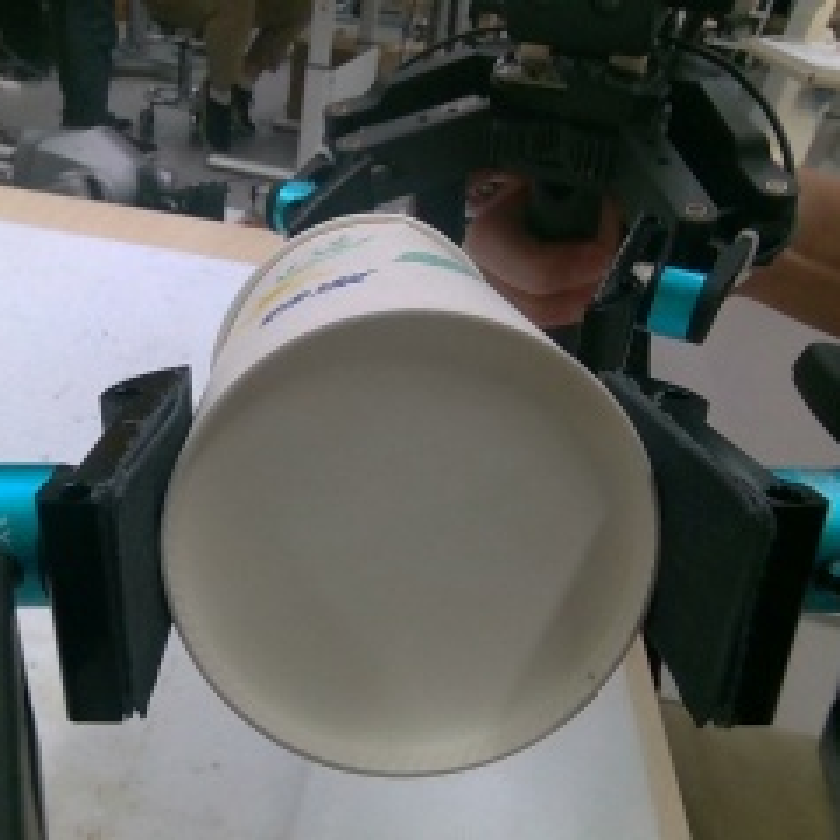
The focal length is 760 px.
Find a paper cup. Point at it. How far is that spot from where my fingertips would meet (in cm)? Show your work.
Where the fingertips would meet: at (390, 470), depth ≈ 11.4 cm
Paper cup: at (411, 530), depth ≈ 8.3 cm
Ahead = object depth - fingertip depth = 8.3 - 11.4 = -3.1 cm
Right of the fingertips ≈ 0.0 cm
Down from the fingertips ≈ 0.5 cm
Total distance = √(ahead² + right² + down²) = √((-3.1)² + 0.0² + 0.5²) = 3.1 cm
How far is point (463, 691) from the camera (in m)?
0.086
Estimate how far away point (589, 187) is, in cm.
21.4
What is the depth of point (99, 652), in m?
0.079
